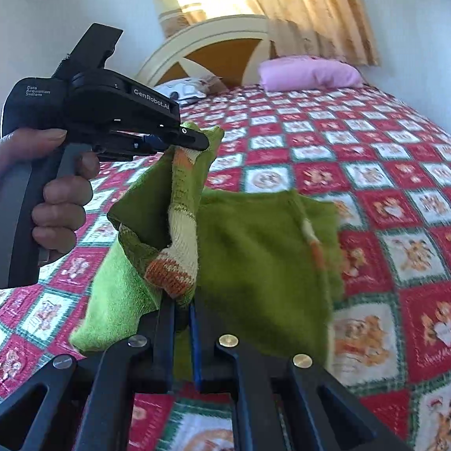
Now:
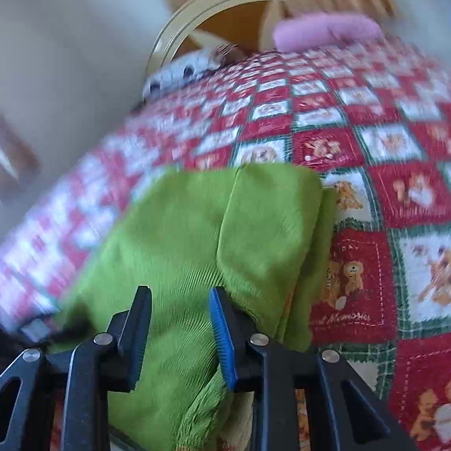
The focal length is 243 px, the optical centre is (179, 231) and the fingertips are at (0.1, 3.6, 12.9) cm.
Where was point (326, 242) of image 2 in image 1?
[338, 236]
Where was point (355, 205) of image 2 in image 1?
[349, 215]
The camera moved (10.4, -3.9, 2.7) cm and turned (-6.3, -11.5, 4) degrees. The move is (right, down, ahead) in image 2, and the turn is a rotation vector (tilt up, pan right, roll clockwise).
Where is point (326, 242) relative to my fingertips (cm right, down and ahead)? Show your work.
In image 1: (338, 236)
Lens distortion: too large to triangulate
Depth: about 15.5 cm
Right of the camera: about 10.9 cm
Down from the camera: about 0.8 cm
Offset = (right, down, depth) - fingertips = (10.9, 0.8, 15.5) - (0.1, 3.6, 12.9) = (10.8, -2.8, 2.6) cm
If I closed now, would that point be between the fingertips? no
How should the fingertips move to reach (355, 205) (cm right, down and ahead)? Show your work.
In image 1: (349, 215)
Lens distortion: too large to triangulate
Depth: about 17.8 cm
Right of the camera: about 16.1 cm
Down from the camera: about -2.4 cm
Offset = (right, down, depth) - fingertips = (16.1, -2.4, 17.8) - (0.1, 3.6, 12.9) = (16.0, -6.0, 4.9) cm
If I closed now, would that point be between the fingertips? no
